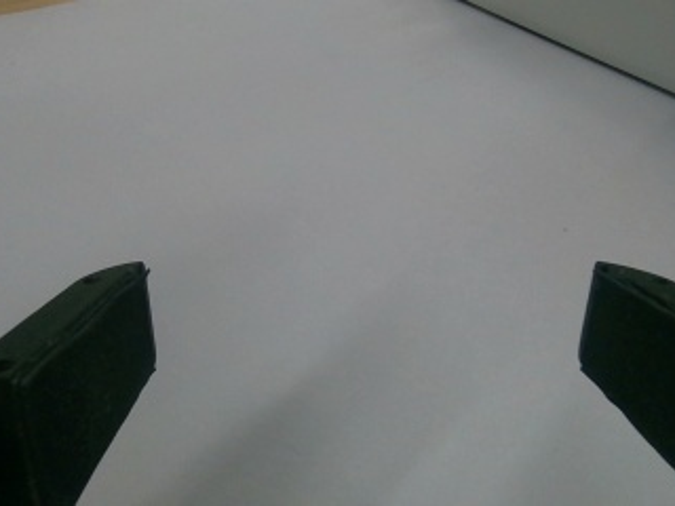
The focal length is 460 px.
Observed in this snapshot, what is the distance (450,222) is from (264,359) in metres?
0.11

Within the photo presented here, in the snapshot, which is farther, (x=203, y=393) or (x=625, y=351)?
(x=203, y=393)

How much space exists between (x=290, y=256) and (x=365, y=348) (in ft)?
0.17

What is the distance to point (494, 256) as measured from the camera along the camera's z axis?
0.21 m

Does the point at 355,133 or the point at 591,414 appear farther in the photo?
the point at 355,133

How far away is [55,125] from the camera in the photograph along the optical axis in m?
0.23

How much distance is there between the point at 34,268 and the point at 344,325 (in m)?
0.12

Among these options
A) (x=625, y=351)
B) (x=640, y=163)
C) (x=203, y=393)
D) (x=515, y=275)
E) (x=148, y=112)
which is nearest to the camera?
(x=625, y=351)

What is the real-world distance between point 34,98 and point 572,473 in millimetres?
304

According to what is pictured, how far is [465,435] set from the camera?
0.15 meters

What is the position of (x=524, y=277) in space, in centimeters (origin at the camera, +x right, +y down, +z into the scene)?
(8.1, 1.1, 20.3)

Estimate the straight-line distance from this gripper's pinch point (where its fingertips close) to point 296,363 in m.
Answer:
0.06

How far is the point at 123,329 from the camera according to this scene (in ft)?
0.26

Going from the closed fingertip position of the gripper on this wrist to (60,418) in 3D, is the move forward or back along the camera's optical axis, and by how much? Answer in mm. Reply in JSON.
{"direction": "back", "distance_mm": 52}

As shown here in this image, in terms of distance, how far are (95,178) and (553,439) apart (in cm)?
21.7

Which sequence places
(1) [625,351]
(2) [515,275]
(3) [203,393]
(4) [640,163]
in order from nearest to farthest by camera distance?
(1) [625,351] → (3) [203,393] → (2) [515,275] → (4) [640,163]

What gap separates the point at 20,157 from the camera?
0.21m

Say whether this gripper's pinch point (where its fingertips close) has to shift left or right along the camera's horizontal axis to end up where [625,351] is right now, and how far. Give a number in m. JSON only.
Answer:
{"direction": "right", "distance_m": 0.047}

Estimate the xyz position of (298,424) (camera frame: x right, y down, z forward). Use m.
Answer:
(-0.013, 0.056, 0.148)

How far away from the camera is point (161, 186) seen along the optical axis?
0.693 feet

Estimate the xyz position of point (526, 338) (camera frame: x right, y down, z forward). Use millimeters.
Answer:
(74, 33, 182)

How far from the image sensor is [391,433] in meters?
0.15

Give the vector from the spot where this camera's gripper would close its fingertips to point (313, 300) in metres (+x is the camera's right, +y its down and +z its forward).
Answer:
(-0.015, 0.011, 0.067)

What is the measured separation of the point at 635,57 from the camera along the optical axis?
1.102ft

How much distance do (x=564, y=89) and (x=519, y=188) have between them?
0.419ft

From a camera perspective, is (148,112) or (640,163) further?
(640,163)

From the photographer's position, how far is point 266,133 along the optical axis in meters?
0.25
